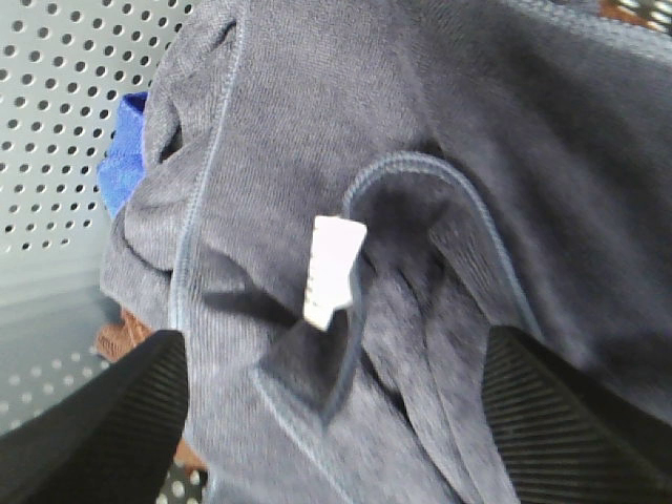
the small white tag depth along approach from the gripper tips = 1.8 cm
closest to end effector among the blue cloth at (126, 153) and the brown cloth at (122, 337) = the brown cloth
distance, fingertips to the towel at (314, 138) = 10.4 cm
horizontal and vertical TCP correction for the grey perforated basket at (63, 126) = left by 12.2 cm / up by 3.1 cm
